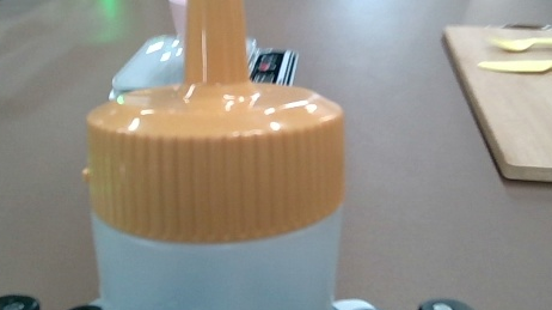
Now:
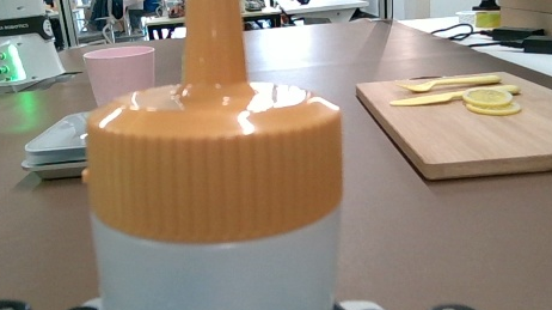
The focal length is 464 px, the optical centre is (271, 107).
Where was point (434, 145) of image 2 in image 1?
[518, 137]
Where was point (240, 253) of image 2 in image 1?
moved
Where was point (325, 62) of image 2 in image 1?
out of view
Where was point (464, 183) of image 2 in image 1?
[543, 190]
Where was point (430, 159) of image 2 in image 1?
[511, 157]
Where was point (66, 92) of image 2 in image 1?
out of view
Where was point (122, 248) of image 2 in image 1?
on the gripper
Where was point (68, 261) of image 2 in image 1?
hidden
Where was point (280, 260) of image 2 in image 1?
moved
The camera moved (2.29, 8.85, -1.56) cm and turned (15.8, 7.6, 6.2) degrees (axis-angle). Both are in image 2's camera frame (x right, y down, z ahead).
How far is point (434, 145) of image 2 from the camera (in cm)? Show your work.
Match in image 1: (518, 137)
Lens distortion: small
Corrected for the turn = (518, 137) rotated by (-15.8, -7.6, -6.2) degrees = (462, 241)
Disparity in y = 241 - 145 = 96 px
Pixels from centre = 241 - 107 = 134 px
Depth = (focal length * move down - pixels from centre * move ahead) / disparity = (464 * 8.85 - 134 * (-1.56)) / 96 = (4106.4 - (-209.04)) / 96 = 4315.44 / 96 = 45.0 cm
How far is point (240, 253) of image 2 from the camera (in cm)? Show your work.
Match in image 1: it moved, so can't triangulate
Estimated depth: about 7.4 cm
